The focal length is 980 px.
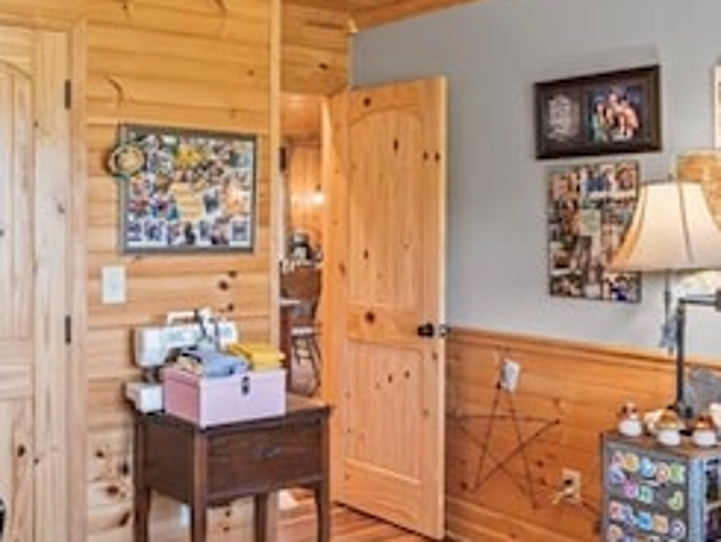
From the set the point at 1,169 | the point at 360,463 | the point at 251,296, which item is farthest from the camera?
the point at 360,463

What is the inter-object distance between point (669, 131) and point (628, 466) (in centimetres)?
121

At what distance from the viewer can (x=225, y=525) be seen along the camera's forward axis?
3.67m

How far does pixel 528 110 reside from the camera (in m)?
4.07

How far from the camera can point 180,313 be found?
3.51 metres

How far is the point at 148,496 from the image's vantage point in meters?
3.38

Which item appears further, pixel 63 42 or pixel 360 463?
pixel 360 463

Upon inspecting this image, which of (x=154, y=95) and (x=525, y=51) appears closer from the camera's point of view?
(x=154, y=95)

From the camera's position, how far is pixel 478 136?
4296mm

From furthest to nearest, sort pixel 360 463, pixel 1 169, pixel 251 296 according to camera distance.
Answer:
pixel 360 463, pixel 251 296, pixel 1 169

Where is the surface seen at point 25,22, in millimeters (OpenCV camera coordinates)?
(-1093, -807, 3148)

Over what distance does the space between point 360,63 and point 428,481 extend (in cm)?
207

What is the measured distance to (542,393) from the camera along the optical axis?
157 inches

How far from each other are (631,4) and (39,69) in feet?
7.00

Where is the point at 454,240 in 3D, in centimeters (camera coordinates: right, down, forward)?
(42, -14, 442)

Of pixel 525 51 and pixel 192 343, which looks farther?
pixel 525 51

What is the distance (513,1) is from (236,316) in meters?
1.76

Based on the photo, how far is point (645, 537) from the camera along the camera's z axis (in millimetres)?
3123

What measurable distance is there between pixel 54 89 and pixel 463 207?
190 centimetres

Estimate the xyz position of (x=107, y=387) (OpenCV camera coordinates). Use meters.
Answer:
(-0.88, 0.40, 3.36)

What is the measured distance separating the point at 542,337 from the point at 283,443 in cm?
126

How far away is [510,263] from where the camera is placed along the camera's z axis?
13.6 ft

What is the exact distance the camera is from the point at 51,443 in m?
3.23
